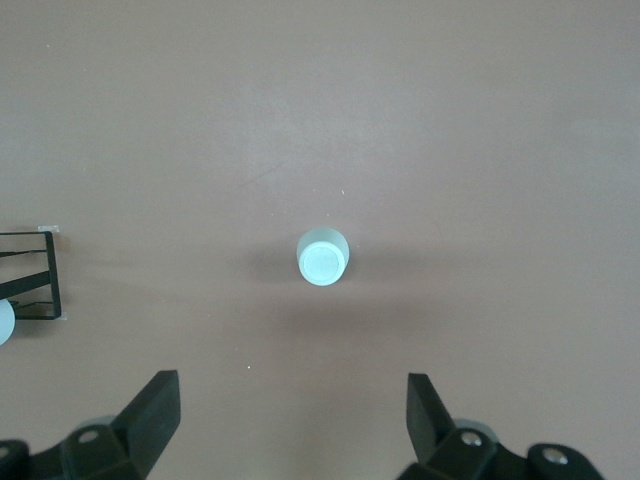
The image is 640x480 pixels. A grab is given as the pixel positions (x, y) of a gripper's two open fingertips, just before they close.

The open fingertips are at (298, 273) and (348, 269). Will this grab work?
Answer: Yes

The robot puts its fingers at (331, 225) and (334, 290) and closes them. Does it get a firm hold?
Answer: Yes

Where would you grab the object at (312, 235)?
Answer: [[292, 254], [351, 258]]

